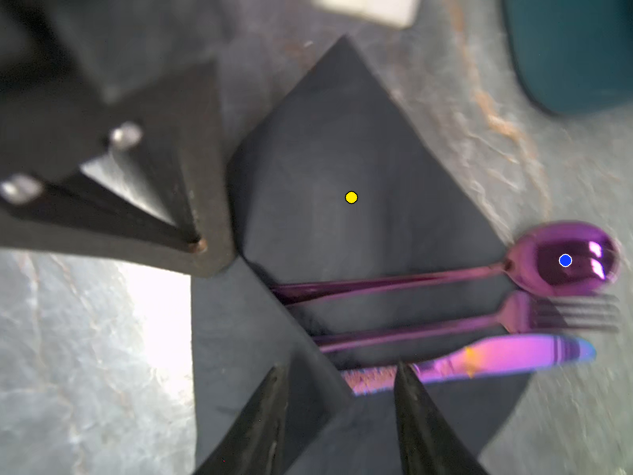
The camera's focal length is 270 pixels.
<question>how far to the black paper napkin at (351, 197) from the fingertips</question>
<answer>About 0.074 meters straight-line.</answer>
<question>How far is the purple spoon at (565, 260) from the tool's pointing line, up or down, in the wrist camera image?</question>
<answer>Should be 0.014 meters up.</answer>
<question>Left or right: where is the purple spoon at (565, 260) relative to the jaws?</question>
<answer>Right.</answer>
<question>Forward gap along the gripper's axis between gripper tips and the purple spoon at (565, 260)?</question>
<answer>Approx. 0.051 meters.</answer>
